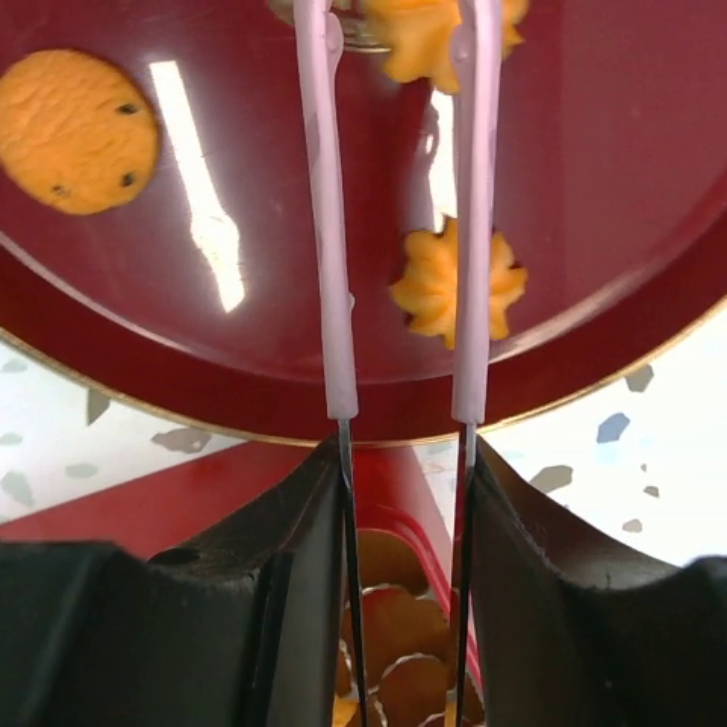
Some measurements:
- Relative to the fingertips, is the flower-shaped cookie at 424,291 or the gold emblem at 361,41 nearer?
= flower-shaped cookie
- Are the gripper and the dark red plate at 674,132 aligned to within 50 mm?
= No.
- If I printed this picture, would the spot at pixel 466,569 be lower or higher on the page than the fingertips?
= Lower.
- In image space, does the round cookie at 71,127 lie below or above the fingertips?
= Above.
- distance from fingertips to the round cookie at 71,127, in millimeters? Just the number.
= 122
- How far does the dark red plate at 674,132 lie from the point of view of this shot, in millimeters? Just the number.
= 181
